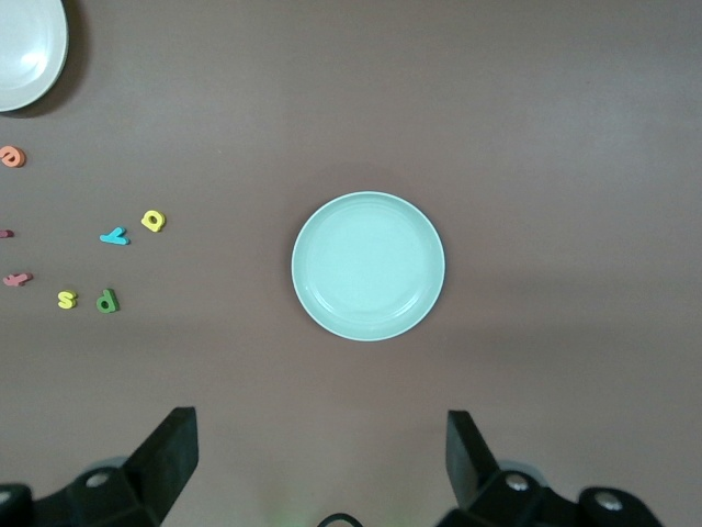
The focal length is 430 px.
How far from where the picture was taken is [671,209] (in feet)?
1.82

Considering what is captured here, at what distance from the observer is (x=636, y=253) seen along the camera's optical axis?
1.862ft

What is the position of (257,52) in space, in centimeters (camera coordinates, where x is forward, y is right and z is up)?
(51.8, -11.9, 26.2)

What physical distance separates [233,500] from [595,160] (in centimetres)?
71.2

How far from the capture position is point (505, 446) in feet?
2.06

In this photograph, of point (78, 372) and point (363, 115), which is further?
point (78, 372)

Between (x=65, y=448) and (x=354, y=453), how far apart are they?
437mm

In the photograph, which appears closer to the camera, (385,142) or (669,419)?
(385,142)

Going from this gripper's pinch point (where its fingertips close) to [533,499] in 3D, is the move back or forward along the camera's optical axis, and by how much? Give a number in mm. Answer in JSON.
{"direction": "back", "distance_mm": 66}

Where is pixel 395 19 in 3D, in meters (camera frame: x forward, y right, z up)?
(0.510, 0.050, 0.298)

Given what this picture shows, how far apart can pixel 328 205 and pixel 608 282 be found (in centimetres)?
39.4

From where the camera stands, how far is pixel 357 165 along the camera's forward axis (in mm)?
546

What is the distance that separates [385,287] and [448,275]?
86 millimetres

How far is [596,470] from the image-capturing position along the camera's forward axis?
63.5 centimetres

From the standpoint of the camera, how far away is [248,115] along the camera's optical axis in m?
0.53

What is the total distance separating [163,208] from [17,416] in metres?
0.39

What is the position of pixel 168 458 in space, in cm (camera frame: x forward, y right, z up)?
(12.6, -5.6, -5.8)

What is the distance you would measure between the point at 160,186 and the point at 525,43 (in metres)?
0.49

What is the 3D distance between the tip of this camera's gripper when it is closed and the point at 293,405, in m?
0.48

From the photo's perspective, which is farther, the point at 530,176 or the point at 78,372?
the point at 78,372

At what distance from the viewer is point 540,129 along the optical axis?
535 millimetres

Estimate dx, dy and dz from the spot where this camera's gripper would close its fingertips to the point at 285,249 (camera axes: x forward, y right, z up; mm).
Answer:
(406, -80, 81)

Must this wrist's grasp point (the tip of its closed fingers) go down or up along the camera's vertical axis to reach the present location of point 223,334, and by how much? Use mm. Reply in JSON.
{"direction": "down", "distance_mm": 37}

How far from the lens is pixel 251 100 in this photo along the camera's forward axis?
0.53 metres

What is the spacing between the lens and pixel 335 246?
564 millimetres
